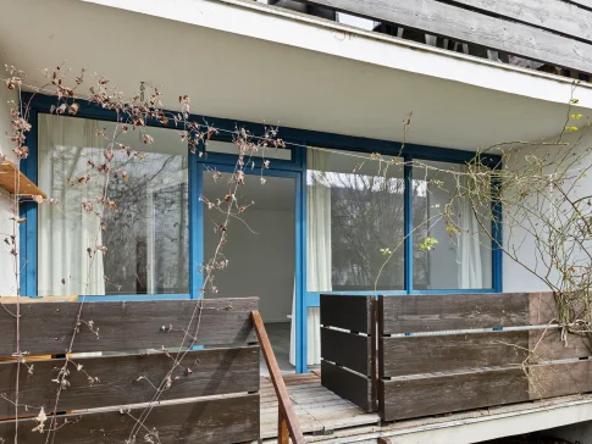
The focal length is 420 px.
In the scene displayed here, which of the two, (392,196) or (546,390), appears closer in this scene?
(546,390)

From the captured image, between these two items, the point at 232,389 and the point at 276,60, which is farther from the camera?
the point at 276,60

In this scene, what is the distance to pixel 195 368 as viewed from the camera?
2.26 meters

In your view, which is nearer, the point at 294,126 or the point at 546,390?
the point at 546,390

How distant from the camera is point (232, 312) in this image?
92.9 inches

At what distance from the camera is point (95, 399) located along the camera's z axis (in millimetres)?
2087

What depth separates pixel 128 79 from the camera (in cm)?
334

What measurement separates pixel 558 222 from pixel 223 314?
12.4ft

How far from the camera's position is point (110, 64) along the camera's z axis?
309 cm

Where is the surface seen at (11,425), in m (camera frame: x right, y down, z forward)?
(-1.36, 0.97, 1.96)

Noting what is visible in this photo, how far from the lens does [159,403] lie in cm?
218

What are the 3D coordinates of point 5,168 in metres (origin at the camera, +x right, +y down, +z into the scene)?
(-1.60, -0.28, 2.38)

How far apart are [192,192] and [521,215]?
3.79 meters

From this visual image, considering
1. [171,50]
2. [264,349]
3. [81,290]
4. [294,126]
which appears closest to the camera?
[264,349]

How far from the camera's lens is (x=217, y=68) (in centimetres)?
313

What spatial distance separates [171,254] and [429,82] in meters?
2.64

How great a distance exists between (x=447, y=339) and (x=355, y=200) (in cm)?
222

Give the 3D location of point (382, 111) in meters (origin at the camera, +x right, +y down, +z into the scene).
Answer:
(0.80, -0.99, 3.93)

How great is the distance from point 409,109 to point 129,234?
2.75m

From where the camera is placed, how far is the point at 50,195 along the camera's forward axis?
11.8 feet

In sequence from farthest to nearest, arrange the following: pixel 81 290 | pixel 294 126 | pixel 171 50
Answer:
pixel 294 126 > pixel 81 290 > pixel 171 50

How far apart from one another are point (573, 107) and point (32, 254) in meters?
4.88

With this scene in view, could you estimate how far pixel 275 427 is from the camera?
8.25ft
